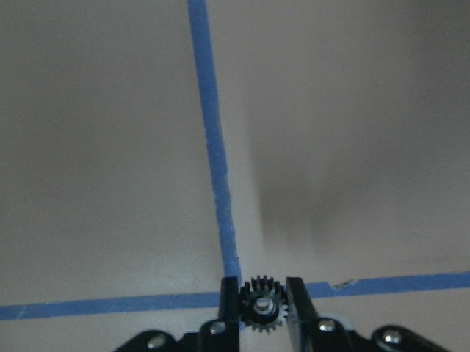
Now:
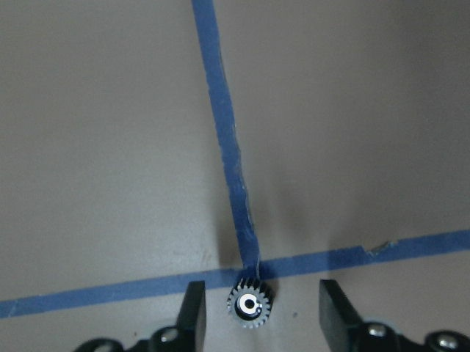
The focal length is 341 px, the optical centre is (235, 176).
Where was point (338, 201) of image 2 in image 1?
[312, 244]
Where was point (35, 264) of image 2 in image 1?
[43, 277]
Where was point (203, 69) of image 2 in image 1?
[203, 123]
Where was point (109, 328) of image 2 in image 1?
[107, 333]
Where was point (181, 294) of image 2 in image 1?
[174, 310]
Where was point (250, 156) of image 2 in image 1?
[239, 201]
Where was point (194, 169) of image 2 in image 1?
[190, 208]
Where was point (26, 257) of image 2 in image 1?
[35, 270]
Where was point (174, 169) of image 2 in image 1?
[172, 207]
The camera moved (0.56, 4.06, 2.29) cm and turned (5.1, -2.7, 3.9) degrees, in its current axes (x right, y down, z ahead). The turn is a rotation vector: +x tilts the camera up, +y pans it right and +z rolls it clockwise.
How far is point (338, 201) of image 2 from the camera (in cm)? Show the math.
Match in image 1: (312, 244)
Lens distortion: small
Without the rotation = (312, 244) rotated by (-5.1, 2.7, -3.9) degrees = (337, 271)
Shift in y = 271 - 201 = 70 px
Pixels from centre = 271 - 176 = 95 px
Depth = (focal length * move down - pixels from centre * move ahead) / shift = (341 * 4.06 - 95 * 2.29) / 70 = (1384.46 - 217.55) / 70 = 1166.91 / 70 = 16.7 cm
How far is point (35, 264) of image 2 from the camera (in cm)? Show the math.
Match in image 1: (43, 277)
Lens distortion: small
Without the rotation = (43, 277) rotated by (-5.1, 2.7, -3.9) degrees = (66, 321)
Shift in y = 321 - 264 = 57 px
Pixels from centre = 321 - 176 = 145 px
Depth = (focal length * move down - pixels from centre * move ahead) / shift = (341 * 4.06 - 145 * 2.29) / 57 = (1384.46 - 332.05) / 57 = 1052.41 / 57 = 18.5 cm
